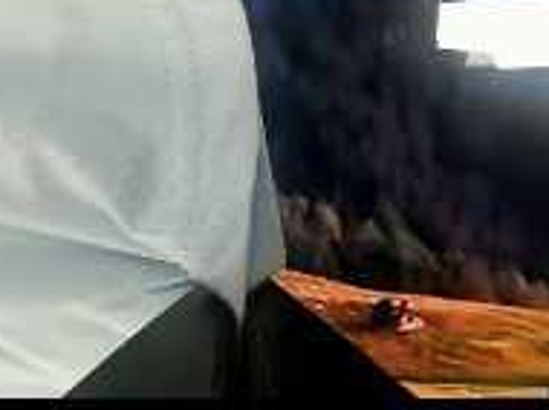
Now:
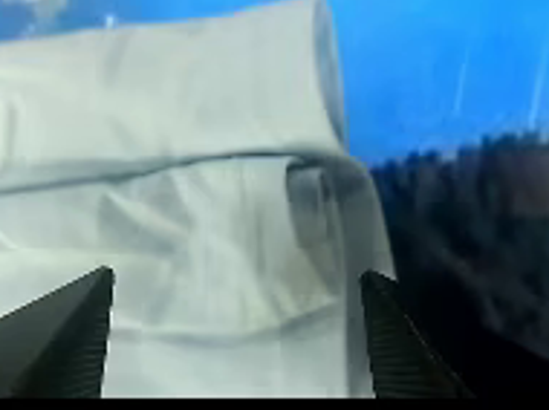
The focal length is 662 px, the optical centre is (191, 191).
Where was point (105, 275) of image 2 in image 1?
on the gripper
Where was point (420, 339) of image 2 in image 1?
on the gripper
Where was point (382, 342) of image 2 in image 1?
on the gripper
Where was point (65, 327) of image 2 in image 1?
on the gripper
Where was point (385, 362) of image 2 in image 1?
on the gripper
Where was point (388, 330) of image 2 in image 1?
on the gripper
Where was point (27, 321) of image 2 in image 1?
on the gripper
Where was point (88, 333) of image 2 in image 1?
on the gripper
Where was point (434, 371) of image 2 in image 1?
on the gripper
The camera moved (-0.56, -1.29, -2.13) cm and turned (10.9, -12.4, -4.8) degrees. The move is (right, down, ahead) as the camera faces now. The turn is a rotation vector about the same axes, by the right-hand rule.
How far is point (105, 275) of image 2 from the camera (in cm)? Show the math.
In image 1: it moves with the camera, so can't triangulate
Estimated depth ≈ 16.0 cm
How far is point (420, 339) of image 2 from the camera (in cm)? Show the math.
In image 1: it moves with the camera, so can't triangulate
Estimated depth ≈ 12.8 cm
